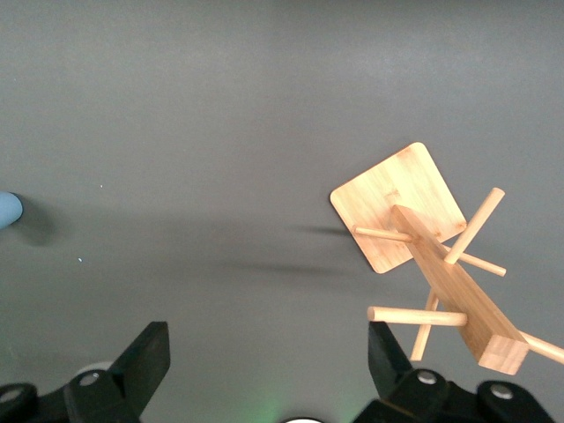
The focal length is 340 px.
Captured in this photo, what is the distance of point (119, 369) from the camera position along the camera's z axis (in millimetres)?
115

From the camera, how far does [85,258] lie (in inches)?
24.48

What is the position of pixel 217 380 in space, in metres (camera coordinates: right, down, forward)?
(-0.131, 0.325, 0.657)

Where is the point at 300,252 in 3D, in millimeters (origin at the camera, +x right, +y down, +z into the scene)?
(26, 67, 573)

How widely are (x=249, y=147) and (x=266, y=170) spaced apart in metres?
0.045

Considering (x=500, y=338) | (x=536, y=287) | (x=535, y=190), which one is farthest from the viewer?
(x=536, y=287)

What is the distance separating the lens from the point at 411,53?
0.481m

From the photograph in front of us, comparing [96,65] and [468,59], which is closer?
[468,59]

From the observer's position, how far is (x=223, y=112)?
530mm

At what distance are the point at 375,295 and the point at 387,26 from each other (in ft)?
1.364

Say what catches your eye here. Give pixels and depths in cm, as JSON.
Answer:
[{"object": "rack", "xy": [423, 234], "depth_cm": 39.1}, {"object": "cup", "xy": [7, 211], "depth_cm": 57.6}]

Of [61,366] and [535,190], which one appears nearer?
[535,190]

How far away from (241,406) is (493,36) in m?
0.756

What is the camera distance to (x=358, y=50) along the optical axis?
1.601ft

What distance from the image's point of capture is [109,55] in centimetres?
52.7

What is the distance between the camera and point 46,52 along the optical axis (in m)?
0.537

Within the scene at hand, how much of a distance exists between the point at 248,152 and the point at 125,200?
0.768 ft

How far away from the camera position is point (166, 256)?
0.603m
